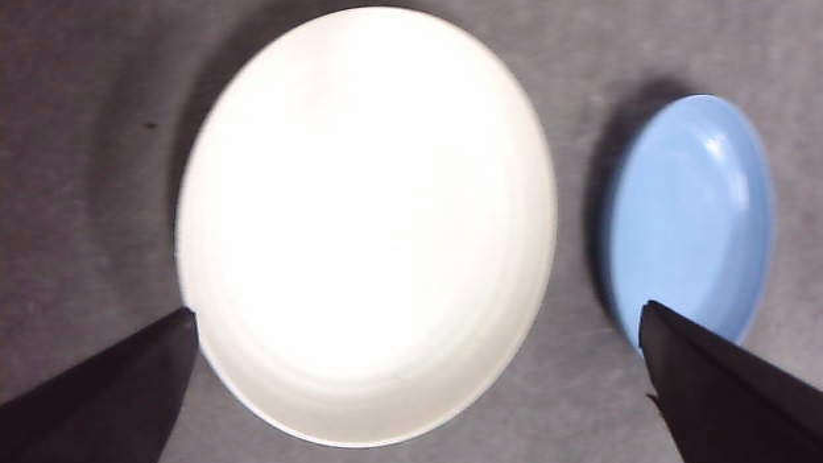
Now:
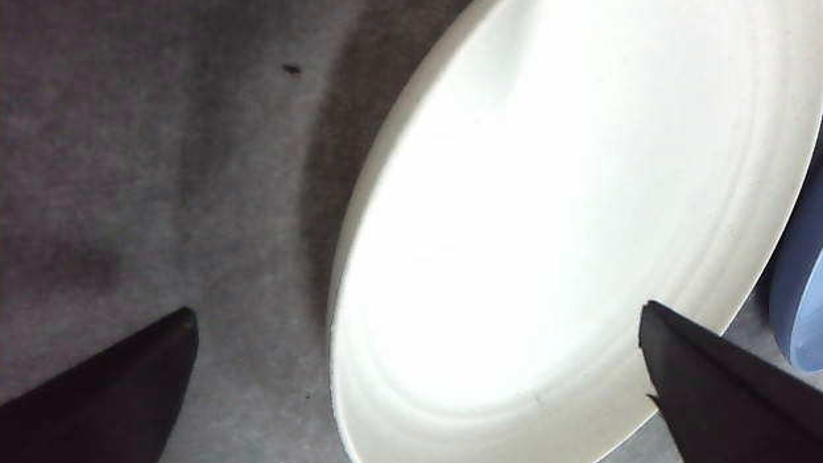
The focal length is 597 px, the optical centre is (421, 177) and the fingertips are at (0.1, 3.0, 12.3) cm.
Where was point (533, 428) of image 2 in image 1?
[395, 397]
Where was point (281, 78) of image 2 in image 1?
[144, 131]
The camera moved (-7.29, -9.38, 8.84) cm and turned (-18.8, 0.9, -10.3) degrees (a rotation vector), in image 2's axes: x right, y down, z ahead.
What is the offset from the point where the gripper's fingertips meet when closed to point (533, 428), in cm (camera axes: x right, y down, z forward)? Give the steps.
In image 1: (395, 397)
Lens distortion: small
Without the rotation = (395, 397) rotated by (18.8, -0.9, 10.3) degrees = (368, 185)
Disparity in y = 185 - 428 = -243 px
Pixels from centre = 185 - 177 = 8 px
Depth = (focal length * move down - pixels from centre * move ahead) / disparity = (597 * (-9.38) - 8 * 8.84) / (-243) = (-5599.86 - 70.72) / (-243) = -5670.58 / (-243) = 23.3 cm
Right of the camera = (x - centre x) * depth / focal length = (533 - 421) * 23.3 / 597 = 4.4 cm
Down from the camera = (y - centre y) * depth / focal length = (428 - 177) * 23.3 / 597 = 9.8 cm
Offset = (right, down, depth) - fingertips = (4.4, 9.8, 23.3) - (0.1, 3.0, 12.3) = (4.3, 6.8, 11.0) cm
Between the fingers? no
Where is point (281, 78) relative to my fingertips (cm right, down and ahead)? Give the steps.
In image 1: (144, 131)
Lens distortion: small
Without the rotation = (144, 131) rotated by (18.8, -0.9, 10.3) degrees = (137, -137)
Disparity in y = -137 - 78 = -215 px
Pixels from centre = -137 - 177 = -314 px
Depth = (focal length * move down - pixels from centre * move ahead) / disparity = (597 * (-9.38) - (-314) * 8.84) / (-215) = (-5599.86 - (-2775.76)) / (-215) = -2824.1 / (-215) = 13.1 cm
Right of the camera = (x - centre x) * depth / focal length = (281 - 421) * 13.1 / 597 = -3.1 cm
Down from the camera = (y - centre y) * depth / focal length = (78 - 177) * 13.1 / 597 = -2.2 cm
Offset = (right, down, depth) - fingertips = (-3.1, -2.2, 13.1) - (0.1, 3.0, 12.3) = (-3.2, -5.2, 0.8) cm
Between the fingers? no
